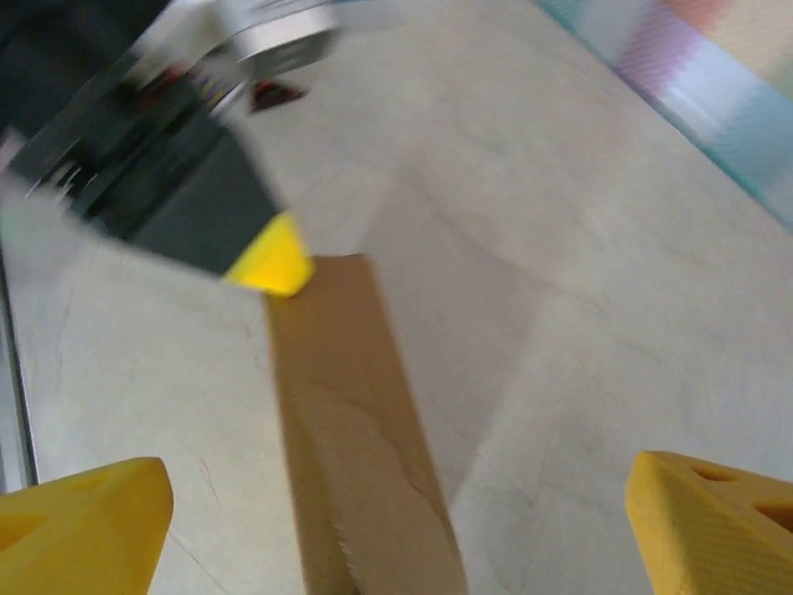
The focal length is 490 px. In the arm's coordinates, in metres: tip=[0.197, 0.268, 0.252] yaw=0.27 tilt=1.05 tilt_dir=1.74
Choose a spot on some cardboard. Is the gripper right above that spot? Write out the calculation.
Cardboard: pixel (376, 533)
Where the gripper would land: (354, 539)
Error right in the picture ≈ 0.007 m
Error up in the picture ≈ 0.002 m
Picture right, in the arm's axes = (cos(yaw), sin(yaw)) = (cos(0.27), sin(0.27)) = (0.964, 0.267)
Picture up, in the arm's axes = (-sin(yaw), cos(yaw)) = (-0.267, 0.964)
Move = error right × picture right + error up × picture up = 0.007 × (0.964, 0.267) + 0.002 × (-0.267, 0.964) = (0.006, 0.004) m
New position = tip + move = (0.197, 0.268) + (0.006, 0.004) = (0.203, 0.272) m
Length of the move = √(0.006² + 0.004²) = 0.007 m
Lined up (within 0.02 m)? 0.007 < 0.02, so yes
